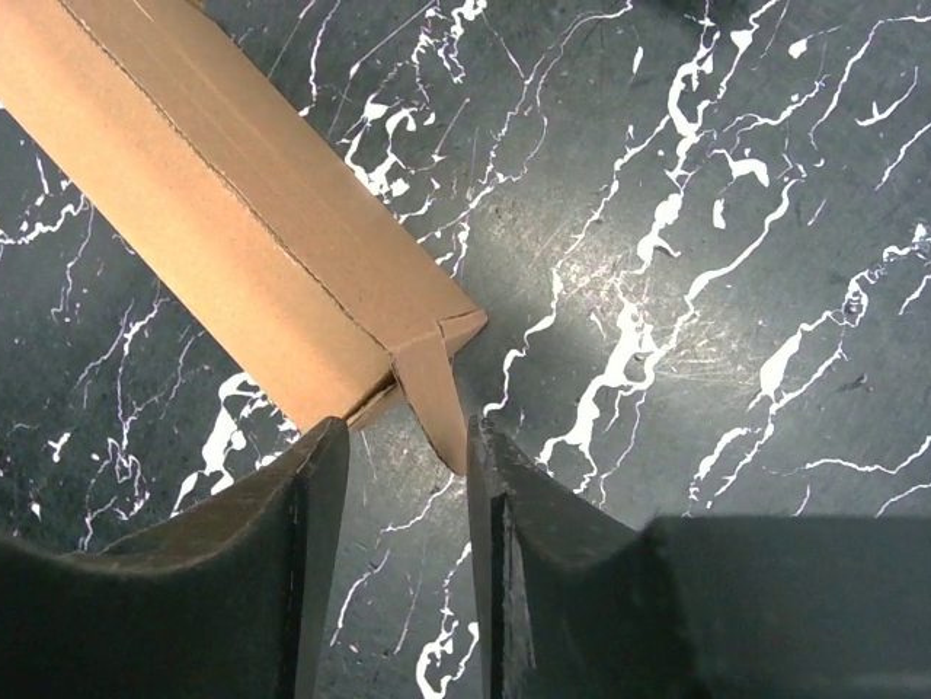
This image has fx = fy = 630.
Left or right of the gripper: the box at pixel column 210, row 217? My answer: left.
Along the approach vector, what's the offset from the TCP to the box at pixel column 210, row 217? Something like 6.5 centimeters.
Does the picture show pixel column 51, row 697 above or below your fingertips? In the picture, pixel column 51, row 697 is below the fingertips.
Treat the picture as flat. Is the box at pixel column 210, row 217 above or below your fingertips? In the picture, the box at pixel column 210, row 217 is above the fingertips.
